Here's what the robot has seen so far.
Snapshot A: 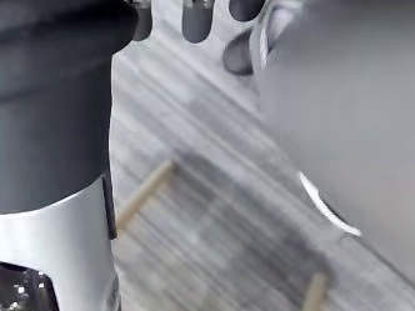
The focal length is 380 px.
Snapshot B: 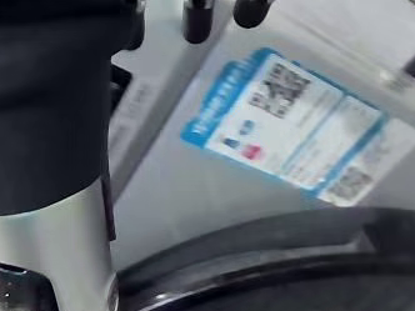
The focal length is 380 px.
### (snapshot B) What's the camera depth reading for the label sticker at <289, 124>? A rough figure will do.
21 cm

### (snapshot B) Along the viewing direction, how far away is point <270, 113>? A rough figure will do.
20 cm

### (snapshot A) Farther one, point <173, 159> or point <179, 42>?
point <173, 159>

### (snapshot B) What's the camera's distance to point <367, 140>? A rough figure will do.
23 cm

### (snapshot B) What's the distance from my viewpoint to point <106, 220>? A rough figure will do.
8 cm

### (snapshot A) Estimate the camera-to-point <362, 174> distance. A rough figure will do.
12 cm

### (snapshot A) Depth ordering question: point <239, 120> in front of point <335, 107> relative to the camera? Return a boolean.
false

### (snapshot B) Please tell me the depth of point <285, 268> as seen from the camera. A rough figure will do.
24 cm

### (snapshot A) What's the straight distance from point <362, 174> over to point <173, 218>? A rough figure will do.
73 cm

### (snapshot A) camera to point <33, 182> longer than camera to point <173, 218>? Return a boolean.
false

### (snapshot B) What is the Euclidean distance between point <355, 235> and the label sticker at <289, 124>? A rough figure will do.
9 cm

